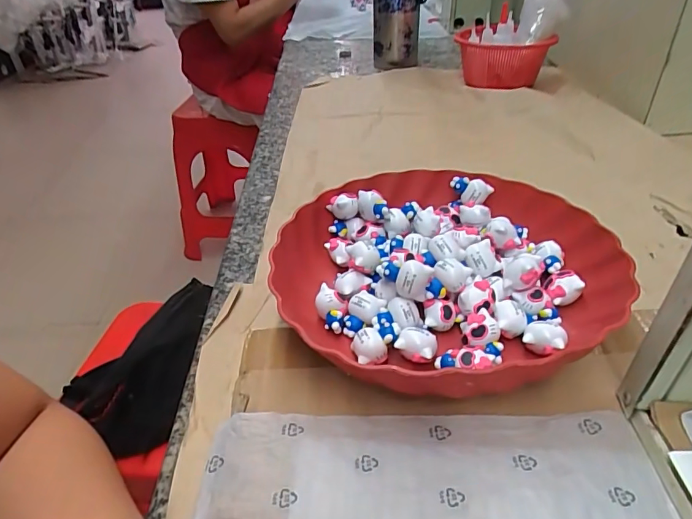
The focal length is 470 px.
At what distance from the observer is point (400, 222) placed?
39.0cm

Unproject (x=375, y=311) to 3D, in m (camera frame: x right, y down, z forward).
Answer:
(0.020, 0.036, 0.325)

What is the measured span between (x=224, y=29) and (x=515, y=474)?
51.56 inches

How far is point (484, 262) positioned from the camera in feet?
1.125

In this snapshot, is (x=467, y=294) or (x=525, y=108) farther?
(x=525, y=108)

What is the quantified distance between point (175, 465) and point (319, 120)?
52.7cm

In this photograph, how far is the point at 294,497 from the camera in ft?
0.776

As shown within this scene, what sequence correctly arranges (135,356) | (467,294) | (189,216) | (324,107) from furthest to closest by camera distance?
1. (189,216)
2. (324,107)
3. (135,356)
4. (467,294)

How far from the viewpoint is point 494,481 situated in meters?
0.241

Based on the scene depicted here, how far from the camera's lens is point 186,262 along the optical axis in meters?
1.908

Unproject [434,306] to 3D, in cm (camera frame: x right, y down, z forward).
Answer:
(6.1, 3.2, 32.4)

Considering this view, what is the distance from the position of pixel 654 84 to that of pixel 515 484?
54.6 centimetres

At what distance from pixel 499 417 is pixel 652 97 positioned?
20.06 inches

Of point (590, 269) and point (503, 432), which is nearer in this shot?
point (503, 432)

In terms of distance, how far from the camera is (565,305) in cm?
34.0

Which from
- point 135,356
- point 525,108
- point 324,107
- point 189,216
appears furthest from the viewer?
point 189,216

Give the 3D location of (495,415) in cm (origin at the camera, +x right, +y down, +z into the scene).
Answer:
(8.7, 9.1, 27.5)

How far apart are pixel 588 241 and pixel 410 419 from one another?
204 mm

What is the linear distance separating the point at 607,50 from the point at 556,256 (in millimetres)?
375

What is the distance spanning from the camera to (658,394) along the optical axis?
0.830ft

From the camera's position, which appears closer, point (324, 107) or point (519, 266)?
point (519, 266)

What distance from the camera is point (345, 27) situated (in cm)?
115.8

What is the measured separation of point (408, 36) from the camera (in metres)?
0.856
